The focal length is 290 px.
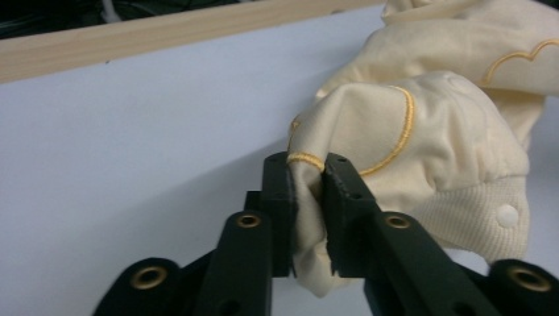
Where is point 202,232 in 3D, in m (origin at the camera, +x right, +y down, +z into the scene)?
(-0.053, 0.051, 0.195)

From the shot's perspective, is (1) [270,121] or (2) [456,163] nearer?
(2) [456,163]

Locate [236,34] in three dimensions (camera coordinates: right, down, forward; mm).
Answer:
(-55, -157, 362)

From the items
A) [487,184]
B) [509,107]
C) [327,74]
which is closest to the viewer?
[487,184]

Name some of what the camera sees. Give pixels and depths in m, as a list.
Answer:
- garment (427, 132): 0.117 m
- white snap (506, 213): 0.134 m

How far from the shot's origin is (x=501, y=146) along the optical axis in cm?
13.1

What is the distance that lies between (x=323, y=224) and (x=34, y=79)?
29.0cm

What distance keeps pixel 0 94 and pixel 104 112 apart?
8.1cm

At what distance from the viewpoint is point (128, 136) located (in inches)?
9.07

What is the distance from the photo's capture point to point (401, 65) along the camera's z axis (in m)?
0.20

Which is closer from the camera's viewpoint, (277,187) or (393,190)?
(277,187)

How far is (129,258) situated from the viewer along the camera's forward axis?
0.18m

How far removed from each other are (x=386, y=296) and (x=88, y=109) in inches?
10.38

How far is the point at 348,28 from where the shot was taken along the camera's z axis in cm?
40.7

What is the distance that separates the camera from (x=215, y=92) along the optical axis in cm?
27.8

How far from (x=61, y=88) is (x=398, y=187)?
11.01 inches

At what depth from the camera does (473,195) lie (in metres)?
0.13

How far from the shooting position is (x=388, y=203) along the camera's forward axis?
0.13m
